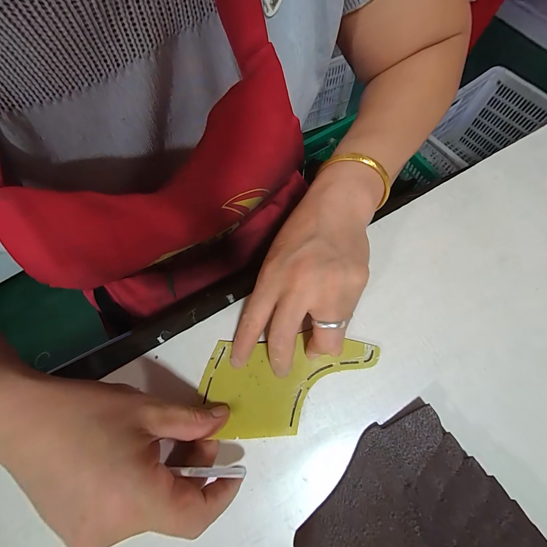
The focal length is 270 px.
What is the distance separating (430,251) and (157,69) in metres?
0.256

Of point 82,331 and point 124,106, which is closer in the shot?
point 124,106

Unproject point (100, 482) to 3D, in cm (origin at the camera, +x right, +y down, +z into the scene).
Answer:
(-8.2, 10.0, 12.9)

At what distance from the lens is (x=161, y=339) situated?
0.243 meters

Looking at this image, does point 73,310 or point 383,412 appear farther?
point 73,310

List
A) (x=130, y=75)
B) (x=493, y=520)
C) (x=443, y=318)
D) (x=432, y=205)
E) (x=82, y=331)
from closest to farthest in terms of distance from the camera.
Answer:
(x=130, y=75)
(x=493, y=520)
(x=443, y=318)
(x=432, y=205)
(x=82, y=331)

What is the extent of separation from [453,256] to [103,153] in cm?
29.2

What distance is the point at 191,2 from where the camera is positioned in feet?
0.458

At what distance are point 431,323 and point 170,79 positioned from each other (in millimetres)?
262

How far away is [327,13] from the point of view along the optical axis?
183mm

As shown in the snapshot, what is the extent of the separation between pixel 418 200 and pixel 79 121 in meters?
0.282

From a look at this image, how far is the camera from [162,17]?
136 mm

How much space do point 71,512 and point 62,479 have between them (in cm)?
1.5

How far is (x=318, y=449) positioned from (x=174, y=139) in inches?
9.55

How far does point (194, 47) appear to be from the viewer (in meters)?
0.152

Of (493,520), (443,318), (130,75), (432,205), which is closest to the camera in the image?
(130,75)

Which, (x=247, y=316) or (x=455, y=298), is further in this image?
(x=455, y=298)

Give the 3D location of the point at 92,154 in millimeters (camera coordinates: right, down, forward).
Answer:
(-107, -70, 160)

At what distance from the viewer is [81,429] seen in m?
0.142

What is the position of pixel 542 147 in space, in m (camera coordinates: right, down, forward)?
(0.288, -0.135, 0.288)

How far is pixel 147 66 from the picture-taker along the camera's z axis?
14.3 cm

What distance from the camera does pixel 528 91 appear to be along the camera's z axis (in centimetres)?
93.7

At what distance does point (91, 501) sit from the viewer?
127mm
